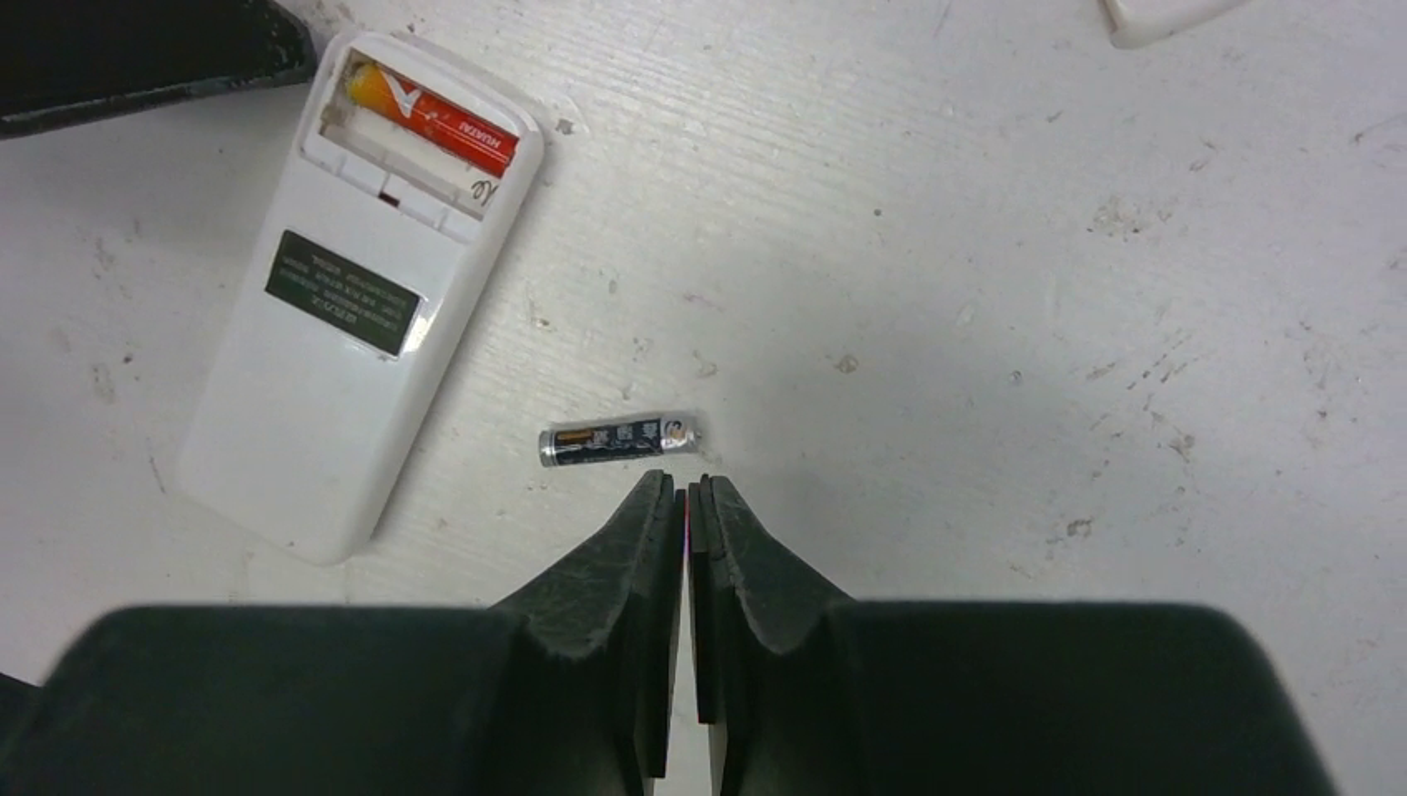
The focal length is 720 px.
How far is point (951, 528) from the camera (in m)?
0.197
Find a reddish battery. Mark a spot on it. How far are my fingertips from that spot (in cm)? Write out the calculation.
Where the fingertips would meet: at (683, 485), depth ≈ 14.9 cm
Reddish battery: at (384, 92), depth ≈ 17.0 cm
Forward = object depth - fingertip depth = 17.0 - 14.9 = 2.1 cm
Right of the fingertips ≈ -7.2 cm
Down from the fingertips ≈ -9.1 cm
Distance = √(forward² + right² + down²) = √(2.1² + (-7.2)² + (-9.1)²) = 11.8 cm
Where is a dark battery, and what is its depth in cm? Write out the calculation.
Position in the image: (647, 435)
Edge pixels: (539, 448), (697, 430)
Apparent span = √((697 - 539)² + (448 - 430)²) = 159 px
Actual span ≈ 4.2 cm
Distance = focal length · actual span / apparent span = 720 · 4.2 / 159 = 19.0 cm
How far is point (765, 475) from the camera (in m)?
0.197
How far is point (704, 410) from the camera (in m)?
0.195
